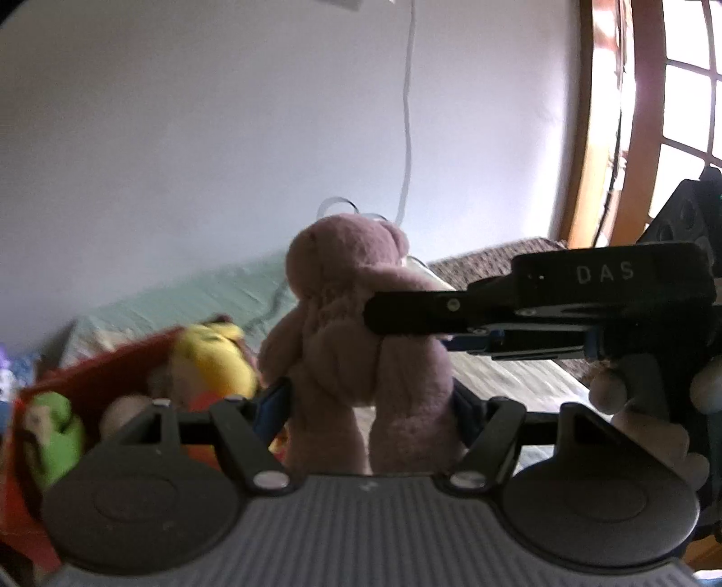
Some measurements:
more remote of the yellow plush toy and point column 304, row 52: Point column 304, row 52
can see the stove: NO
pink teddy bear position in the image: column 357, row 325
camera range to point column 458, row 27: 26 inches
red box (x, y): column 90, row 384
